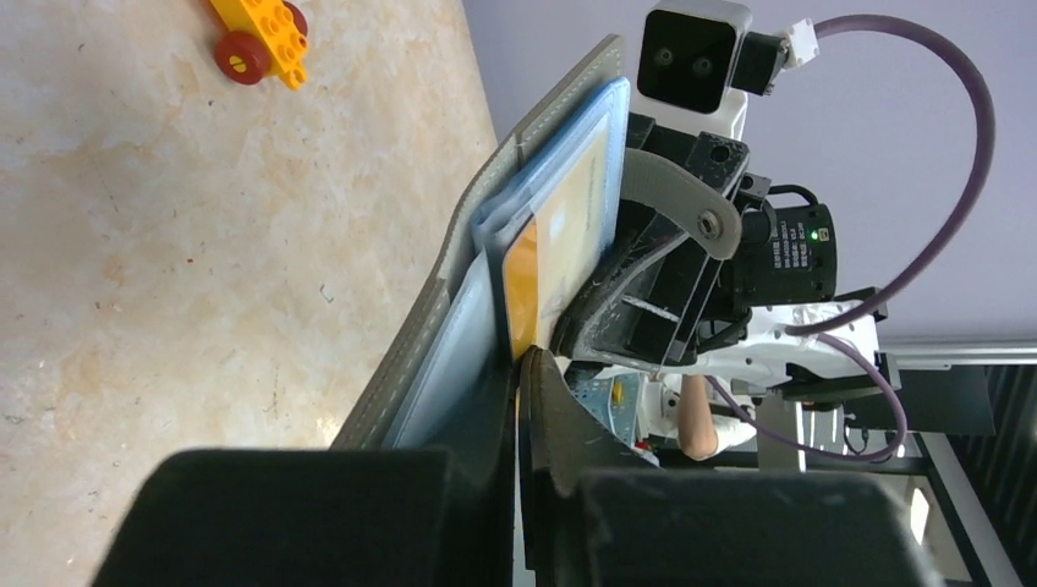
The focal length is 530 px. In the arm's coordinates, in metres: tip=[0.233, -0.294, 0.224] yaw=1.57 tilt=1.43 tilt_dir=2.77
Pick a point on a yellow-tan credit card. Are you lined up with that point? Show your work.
Yellow-tan credit card: at (524, 283)
Where the gripper would land if it went straight down: (63, 392)
Error right in the picture ≈ -0.031 m, ignoring height (the point only appears right of the landing spot because of the viewpoint)
Error up in the picture ≈ 0.012 m
Picture right, in the arm's axes = (cos(yaw), sin(yaw)) = (cos(1.57), sin(1.57)) = (0.001, 1.000)
Picture up, in the arm's axes = (-sin(yaw), cos(yaw)) = (-1.000, 0.001)
Move = error right · picture right + error up · picture up = -0.031 · (0.001, 1.000) + 0.012 · (-1.000, 0.001) = (-0.012, -0.031) m
Target = tip + move = (0.233, -0.294) + (-0.012, -0.031) = (0.221, -0.325) m
Length of the move = √((-0.012)² + (-0.031)²) = 0.033 m
Lined up (within 0.02 m)? 0.033 ≥ 0.02, so no
